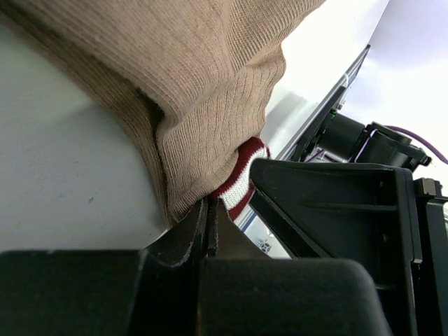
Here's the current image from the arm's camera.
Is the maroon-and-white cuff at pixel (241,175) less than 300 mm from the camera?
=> yes
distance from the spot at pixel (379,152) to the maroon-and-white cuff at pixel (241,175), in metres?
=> 0.305 m
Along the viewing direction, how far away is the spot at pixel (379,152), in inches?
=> 15.1 in
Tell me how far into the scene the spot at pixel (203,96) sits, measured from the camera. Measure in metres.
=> 0.095 m
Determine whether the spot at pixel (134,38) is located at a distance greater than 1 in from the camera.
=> yes
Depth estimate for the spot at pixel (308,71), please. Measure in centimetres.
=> 23.9 cm
